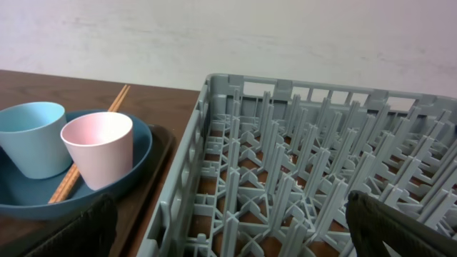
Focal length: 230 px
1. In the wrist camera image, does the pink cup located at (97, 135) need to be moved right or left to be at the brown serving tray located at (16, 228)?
left
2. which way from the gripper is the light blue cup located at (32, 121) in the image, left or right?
left
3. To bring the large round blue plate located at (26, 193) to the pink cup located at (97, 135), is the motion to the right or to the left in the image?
right
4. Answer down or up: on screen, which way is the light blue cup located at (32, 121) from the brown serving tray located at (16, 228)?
up
